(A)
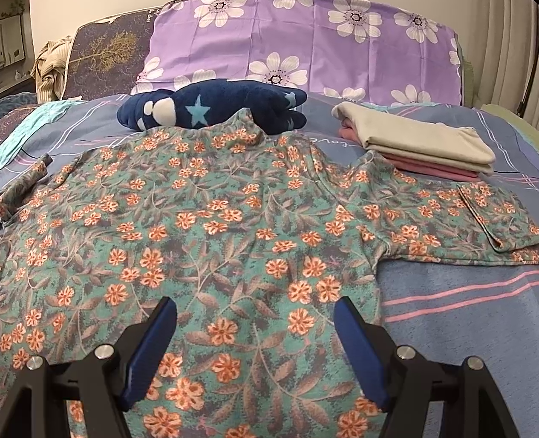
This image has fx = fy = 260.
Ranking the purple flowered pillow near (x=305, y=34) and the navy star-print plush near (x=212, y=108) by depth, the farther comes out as the purple flowered pillow.
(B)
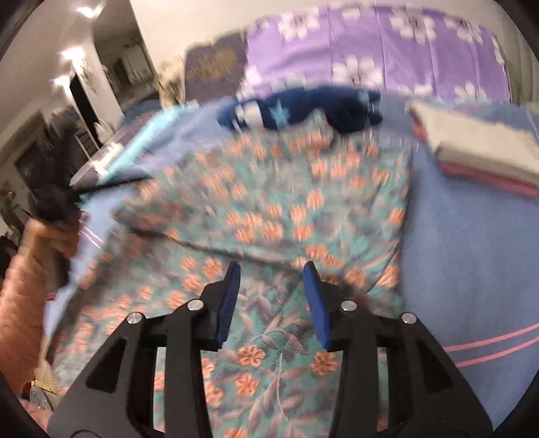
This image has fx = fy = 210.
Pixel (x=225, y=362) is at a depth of 0.13 meters.
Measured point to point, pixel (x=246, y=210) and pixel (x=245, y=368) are 0.17 meters apart.
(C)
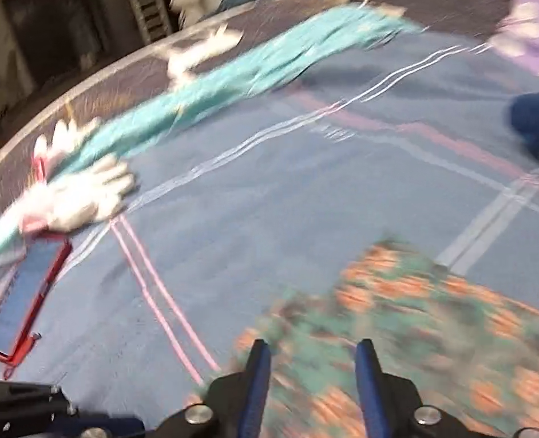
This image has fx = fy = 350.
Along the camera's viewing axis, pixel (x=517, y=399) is 0.14 meters out.
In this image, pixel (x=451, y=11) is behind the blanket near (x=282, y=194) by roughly 0.46 meters.
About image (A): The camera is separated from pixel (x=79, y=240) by 0.20 meters.
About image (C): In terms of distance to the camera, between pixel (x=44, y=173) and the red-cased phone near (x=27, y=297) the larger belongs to pixel (x=44, y=173).
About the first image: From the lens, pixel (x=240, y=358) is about 0.14 meters away.
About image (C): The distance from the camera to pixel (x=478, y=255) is 0.22 meters.
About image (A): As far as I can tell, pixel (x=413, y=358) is 0.07 meters from the camera.
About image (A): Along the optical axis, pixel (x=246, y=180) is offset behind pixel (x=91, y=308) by 0.14 meters.
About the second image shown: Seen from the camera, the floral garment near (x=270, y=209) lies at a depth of 0.23 meters.
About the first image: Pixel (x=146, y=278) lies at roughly 0.18 meters from the camera.
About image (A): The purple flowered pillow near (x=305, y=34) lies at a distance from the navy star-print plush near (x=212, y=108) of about 0.80 meters.
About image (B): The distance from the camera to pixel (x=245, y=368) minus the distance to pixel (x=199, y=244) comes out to -0.09 meters.
